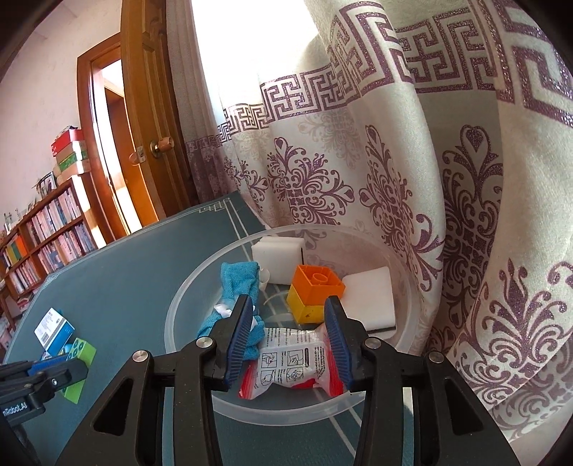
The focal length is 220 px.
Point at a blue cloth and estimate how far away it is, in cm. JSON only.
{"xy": [239, 277], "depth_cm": 19.4}
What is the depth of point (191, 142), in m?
0.831
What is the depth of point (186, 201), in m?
0.836
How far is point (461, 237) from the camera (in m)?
0.112
